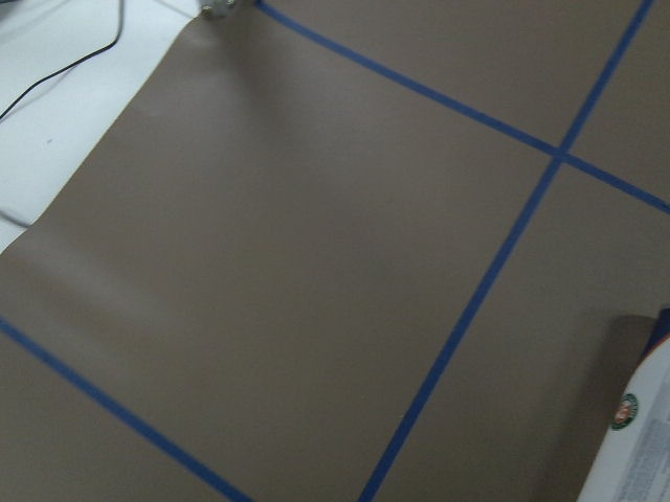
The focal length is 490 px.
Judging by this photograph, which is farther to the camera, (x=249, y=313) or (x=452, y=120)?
(x=452, y=120)

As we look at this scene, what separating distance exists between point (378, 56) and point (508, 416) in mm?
365

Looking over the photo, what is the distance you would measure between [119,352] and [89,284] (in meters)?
0.073

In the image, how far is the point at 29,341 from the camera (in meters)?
0.448

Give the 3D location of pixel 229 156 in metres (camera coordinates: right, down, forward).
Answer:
(-0.104, -0.096, 0.481)

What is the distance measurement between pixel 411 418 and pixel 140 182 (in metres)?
0.339

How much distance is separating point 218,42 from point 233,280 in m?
0.260

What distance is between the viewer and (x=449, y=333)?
425 millimetres

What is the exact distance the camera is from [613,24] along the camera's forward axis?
0.490 m

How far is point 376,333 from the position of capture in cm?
43.0

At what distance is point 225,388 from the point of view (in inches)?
16.77

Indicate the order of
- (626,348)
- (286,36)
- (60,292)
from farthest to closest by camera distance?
(286,36) > (60,292) > (626,348)

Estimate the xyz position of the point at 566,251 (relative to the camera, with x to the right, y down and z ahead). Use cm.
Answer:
(20.8, -0.1, 43.5)

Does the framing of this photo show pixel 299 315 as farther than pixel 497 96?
No

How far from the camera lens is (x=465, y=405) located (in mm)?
410

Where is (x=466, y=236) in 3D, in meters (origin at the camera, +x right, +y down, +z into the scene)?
(0.120, -0.015, 0.445)

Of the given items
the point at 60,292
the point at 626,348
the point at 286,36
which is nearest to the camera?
the point at 626,348

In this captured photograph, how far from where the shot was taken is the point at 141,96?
50.4 centimetres

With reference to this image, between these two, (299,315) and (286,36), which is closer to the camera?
(299,315)

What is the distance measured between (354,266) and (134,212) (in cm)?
22.0

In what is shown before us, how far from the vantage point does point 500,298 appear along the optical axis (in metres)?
0.430

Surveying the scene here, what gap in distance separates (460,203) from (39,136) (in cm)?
43.7

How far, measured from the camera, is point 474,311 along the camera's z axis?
1.406ft
